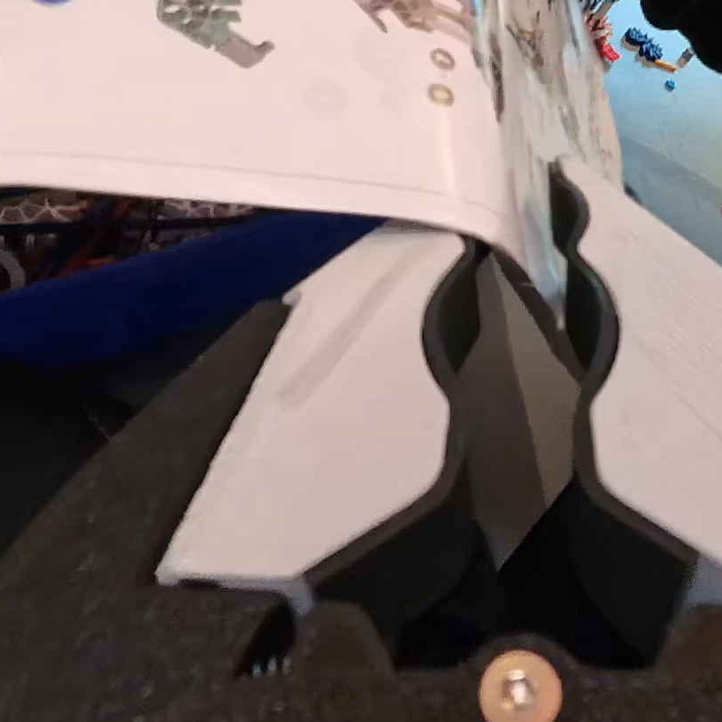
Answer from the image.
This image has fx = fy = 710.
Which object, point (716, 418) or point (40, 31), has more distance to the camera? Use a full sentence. In this photo, of point (716, 418) and point (40, 31), the more distant one is point (40, 31).
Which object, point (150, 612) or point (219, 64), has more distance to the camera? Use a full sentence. In this photo, of point (150, 612) and point (219, 64), the more distant one is point (219, 64).
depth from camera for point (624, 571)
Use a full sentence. The estimated depth of point (624, 571) from the camera is 7.2 cm.
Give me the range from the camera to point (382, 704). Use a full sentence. Along the camera's viewing axis, point (382, 704) is 5.7 cm out.
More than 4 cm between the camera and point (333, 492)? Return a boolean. True
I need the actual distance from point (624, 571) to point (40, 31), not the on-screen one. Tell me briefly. Straight-line distance, point (624, 571) to point (40, 31): 10.8 cm.
